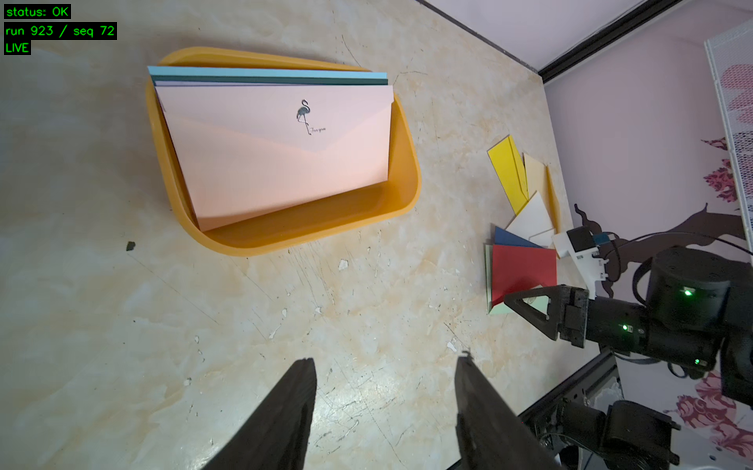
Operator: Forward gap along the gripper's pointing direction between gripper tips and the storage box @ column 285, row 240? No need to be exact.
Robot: approximately 5 in
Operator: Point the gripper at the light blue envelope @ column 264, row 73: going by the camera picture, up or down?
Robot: up
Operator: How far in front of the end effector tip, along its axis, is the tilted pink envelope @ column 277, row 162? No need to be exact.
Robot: approximately 7 in
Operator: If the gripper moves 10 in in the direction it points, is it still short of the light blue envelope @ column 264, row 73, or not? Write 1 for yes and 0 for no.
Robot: 0
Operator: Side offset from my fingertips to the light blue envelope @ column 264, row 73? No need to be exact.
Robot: 4 in left
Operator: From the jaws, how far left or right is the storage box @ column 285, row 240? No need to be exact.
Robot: 3 in left
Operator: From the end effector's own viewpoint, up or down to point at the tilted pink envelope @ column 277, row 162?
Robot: up
